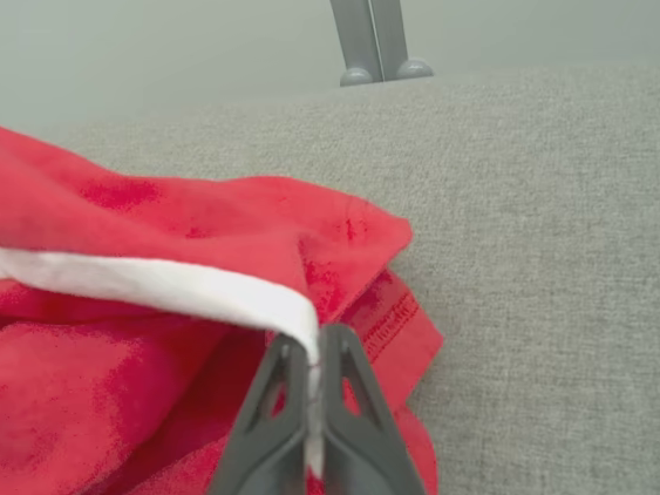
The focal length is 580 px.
Input: How far is the garment near (35, 346) from me, looking through this camera?
Output: 13.2 cm.
Input: Distance of point (94, 197) from the lens?
Output: Close to 16.5 cm.
Input: What's nearer the camera in this picture, point (597, 155) or point (383, 60)?
Output: That would be point (597, 155).
Input: Which one is deeper in the image, point (104, 38) or point (349, 117)?
Output: I think point (104, 38).
Input: Is point (283, 92) nearer the camera than point (456, 460), or is it the reverse?
Output: Should be point (456, 460).
